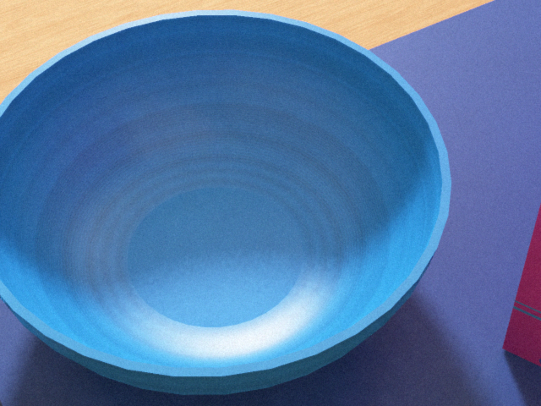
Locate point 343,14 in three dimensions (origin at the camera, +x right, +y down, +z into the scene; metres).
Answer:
(0.106, -0.273, 1.666)

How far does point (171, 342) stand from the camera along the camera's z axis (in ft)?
1.299

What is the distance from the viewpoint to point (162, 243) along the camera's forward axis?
1.395ft

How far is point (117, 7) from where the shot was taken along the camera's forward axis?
1.681 m

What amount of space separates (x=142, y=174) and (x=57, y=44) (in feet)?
4.044

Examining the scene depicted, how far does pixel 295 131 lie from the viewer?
1.461ft

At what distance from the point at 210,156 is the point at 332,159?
49 mm

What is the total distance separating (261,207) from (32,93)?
9.5cm

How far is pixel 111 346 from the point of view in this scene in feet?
1.265

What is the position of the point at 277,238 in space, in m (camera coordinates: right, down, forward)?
(0.003, 0.013, 0.426)

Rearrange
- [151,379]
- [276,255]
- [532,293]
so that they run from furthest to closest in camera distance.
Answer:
[276,255] > [532,293] > [151,379]

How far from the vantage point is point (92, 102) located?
1.433 feet

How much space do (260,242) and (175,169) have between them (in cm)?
4.8

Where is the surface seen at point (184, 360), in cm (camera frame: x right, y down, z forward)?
(-2.9, 5.3, 38.7)

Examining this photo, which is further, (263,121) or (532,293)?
(263,121)

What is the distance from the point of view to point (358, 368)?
39.4 centimetres

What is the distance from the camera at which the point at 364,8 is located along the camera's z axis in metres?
1.675

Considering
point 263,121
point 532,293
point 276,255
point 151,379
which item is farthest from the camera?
point 263,121

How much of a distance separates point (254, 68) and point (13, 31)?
1.271 meters

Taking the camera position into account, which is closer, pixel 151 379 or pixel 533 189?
pixel 151 379

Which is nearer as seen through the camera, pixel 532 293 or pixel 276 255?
pixel 532 293

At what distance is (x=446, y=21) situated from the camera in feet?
1.669

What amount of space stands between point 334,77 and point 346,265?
7.3 cm
